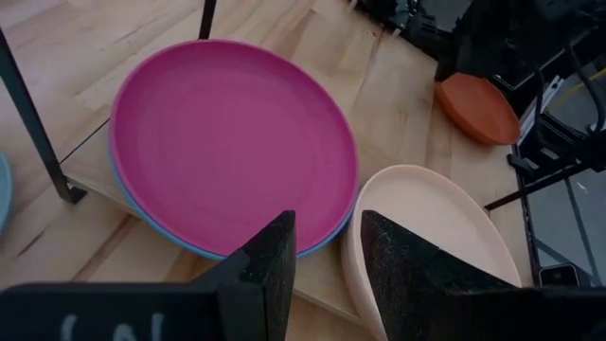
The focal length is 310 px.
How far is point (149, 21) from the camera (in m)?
0.374
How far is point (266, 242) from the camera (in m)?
0.079
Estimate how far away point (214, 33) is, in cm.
41.1
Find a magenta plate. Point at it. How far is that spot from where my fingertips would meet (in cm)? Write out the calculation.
Where the fingertips would meet: pixel (333, 227), depth ≈ 11.0 cm
Magenta plate: pixel (227, 142), depth ≈ 25.7 cm
Ahead = object depth − fingertip depth = 25.7 − 11.0 = 14.7 cm
Right of the fingertips ≈ -7.5 cm
Down from the fingertips ≈ -4.5 cm
Straight-line distance = √(ahead² + right² + down²) = √(14.7² + (-7.5)² + (-4.5)²) = 17.1 cm
